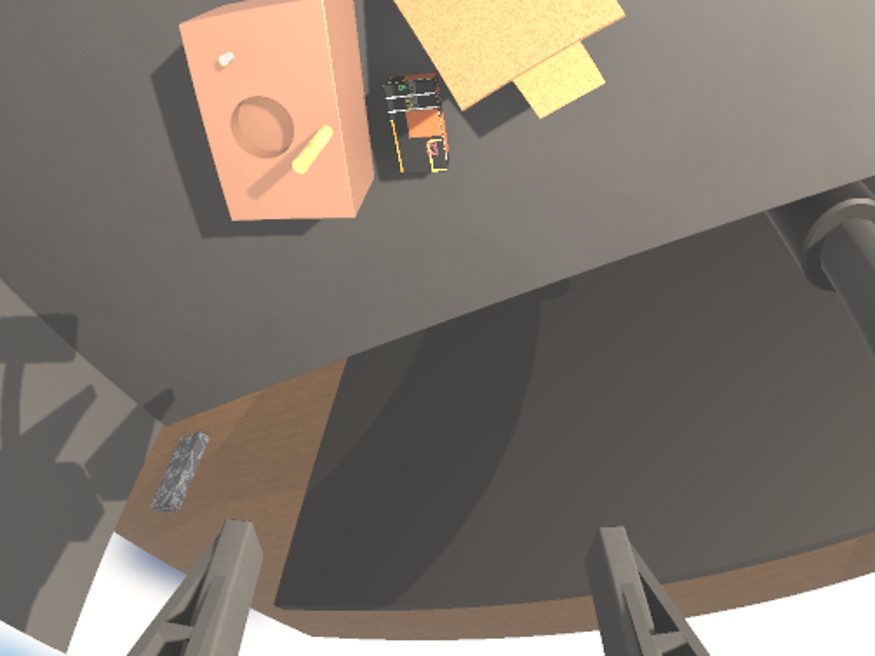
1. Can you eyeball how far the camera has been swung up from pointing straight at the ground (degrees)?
approx. 44°
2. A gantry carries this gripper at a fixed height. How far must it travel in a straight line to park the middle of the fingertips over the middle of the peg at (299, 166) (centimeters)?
approx. 9.0 centimetres
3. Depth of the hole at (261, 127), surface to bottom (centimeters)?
approx. 1.1 centimetres
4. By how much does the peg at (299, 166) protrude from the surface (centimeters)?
approx. 4.5 centimetres
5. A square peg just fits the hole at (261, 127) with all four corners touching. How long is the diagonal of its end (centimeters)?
approx. 4.1 centimetres
